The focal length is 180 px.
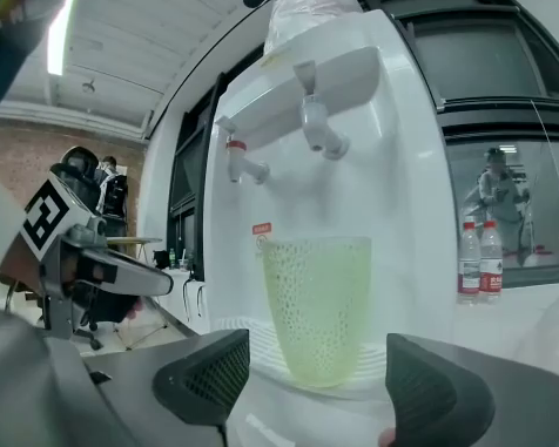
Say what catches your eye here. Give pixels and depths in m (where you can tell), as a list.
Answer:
- white water dispenser (375, 175)
- pale green dotted cup (315, 310)
- red tap (240, 163): 0.213 m

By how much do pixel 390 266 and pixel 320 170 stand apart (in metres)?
0.123

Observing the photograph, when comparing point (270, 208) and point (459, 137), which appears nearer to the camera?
point (270, 208)

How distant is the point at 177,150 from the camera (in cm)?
227.0

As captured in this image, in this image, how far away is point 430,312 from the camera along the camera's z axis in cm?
8.4

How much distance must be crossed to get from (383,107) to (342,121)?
47 millimetres

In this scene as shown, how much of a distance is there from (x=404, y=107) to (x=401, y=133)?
2.5cm

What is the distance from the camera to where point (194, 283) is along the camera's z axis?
0.981 metres

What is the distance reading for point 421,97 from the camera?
105 millimetres

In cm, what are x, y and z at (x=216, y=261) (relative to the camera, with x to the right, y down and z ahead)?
(-9.1, 5.2, 25.2)

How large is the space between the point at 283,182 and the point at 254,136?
10.4 cm

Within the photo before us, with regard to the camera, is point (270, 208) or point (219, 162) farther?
point (219, 162)

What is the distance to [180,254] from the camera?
2.095 meters

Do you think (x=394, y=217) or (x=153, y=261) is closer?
(x=394, y=217)

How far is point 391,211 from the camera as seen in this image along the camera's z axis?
13.3 cm

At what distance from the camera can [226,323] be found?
0.230 meters

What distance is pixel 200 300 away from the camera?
85.8 centimetres

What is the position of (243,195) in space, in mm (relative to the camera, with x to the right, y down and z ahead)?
(-53, -42, 270)
